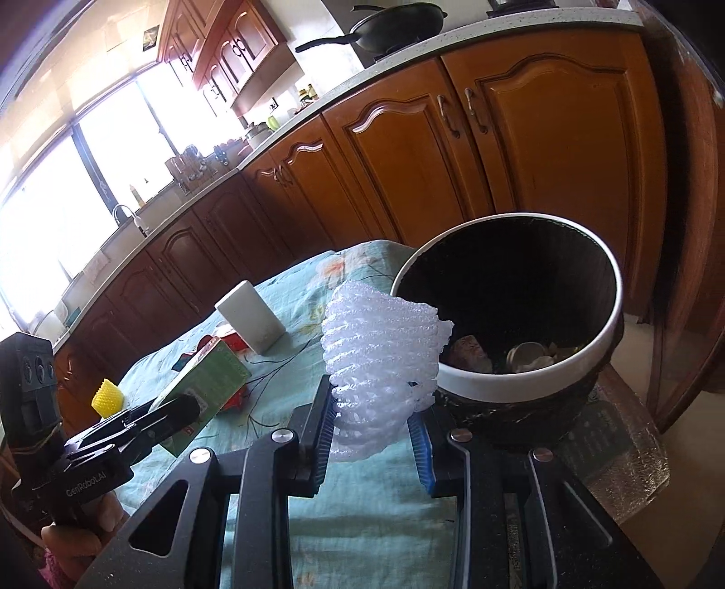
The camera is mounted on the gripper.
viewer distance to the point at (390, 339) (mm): 110
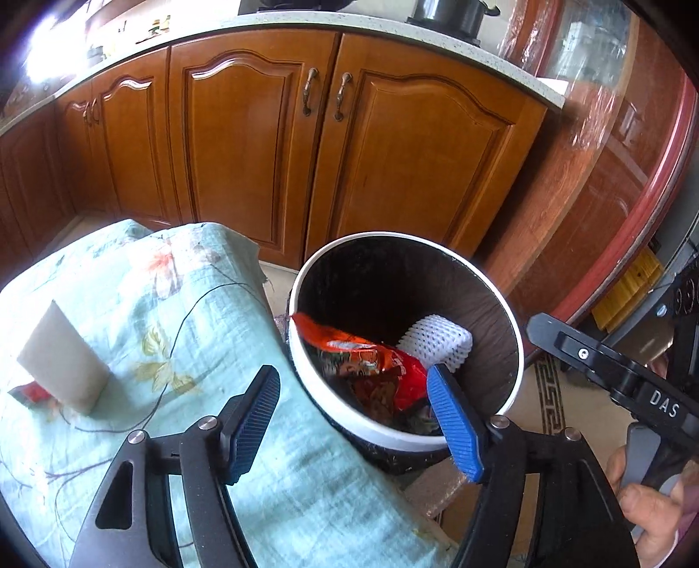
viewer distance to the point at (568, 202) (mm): 437
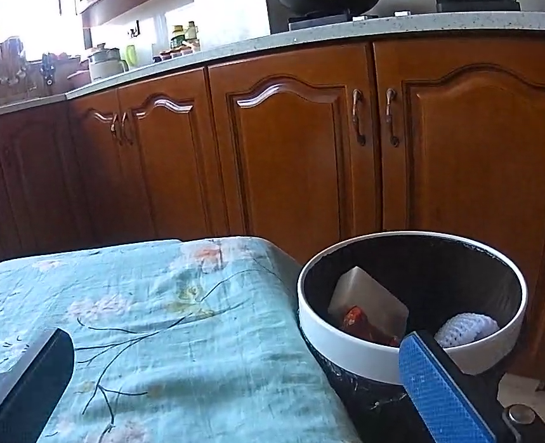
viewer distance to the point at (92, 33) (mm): 1979
